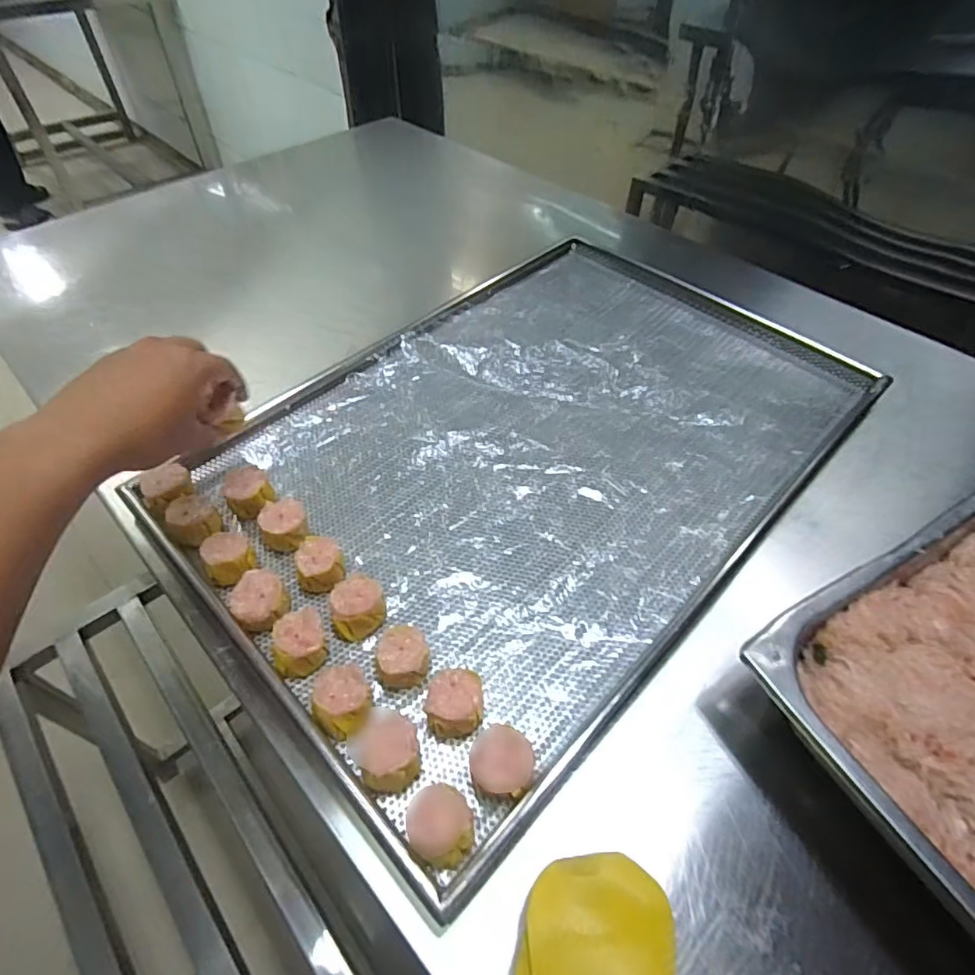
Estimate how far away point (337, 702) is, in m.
0.358
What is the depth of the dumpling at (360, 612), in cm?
41.8
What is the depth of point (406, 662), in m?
0.378
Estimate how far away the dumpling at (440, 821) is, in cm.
32.6
